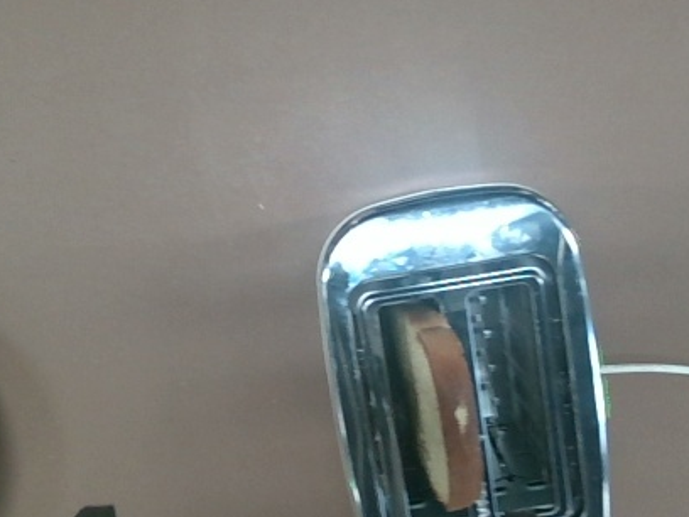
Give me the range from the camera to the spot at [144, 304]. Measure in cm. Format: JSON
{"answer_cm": 56.8}

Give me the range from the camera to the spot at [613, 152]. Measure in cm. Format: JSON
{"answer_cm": 53.9}

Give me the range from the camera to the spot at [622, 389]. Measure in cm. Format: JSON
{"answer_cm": 55.4}

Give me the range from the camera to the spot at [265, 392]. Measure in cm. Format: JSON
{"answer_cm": 56.9}

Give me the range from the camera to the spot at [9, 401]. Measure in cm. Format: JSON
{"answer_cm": 58.3}

